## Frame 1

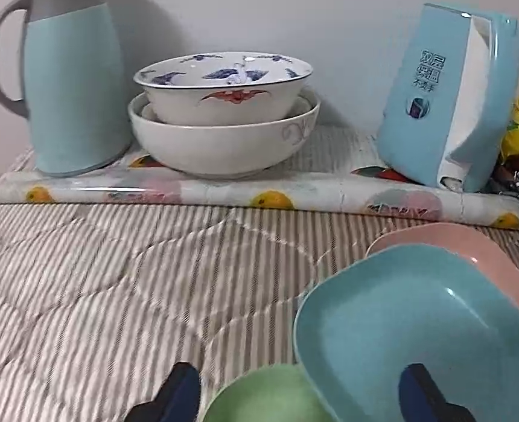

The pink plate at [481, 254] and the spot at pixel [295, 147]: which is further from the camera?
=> the spot at pixel [295, 147]
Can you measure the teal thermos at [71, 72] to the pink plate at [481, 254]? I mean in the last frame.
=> 436 millimetres
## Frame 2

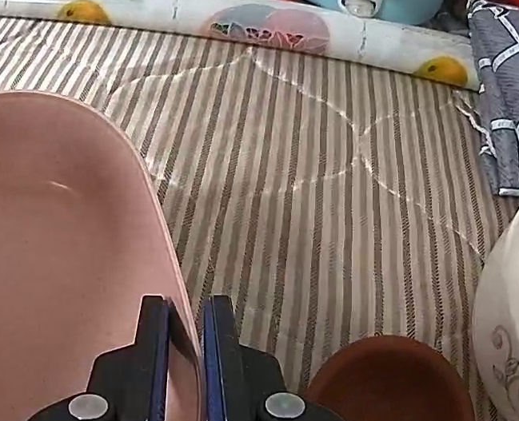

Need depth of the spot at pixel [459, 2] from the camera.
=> 370 millimetres
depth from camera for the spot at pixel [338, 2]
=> 324 millimetres
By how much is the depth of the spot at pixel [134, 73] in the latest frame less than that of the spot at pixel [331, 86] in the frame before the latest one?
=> 184 millimetres
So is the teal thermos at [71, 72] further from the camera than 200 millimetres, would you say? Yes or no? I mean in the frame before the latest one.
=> yes
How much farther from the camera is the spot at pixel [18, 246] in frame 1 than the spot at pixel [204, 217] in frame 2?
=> 72 millimetres
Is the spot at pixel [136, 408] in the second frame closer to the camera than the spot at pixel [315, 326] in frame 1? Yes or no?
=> yes
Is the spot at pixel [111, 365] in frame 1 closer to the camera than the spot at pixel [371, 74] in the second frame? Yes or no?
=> yes
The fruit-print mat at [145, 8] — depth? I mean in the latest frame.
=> 299 millimetres
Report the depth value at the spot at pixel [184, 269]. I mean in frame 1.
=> 294 millimetres
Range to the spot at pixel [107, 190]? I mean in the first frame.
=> 345 millimetres
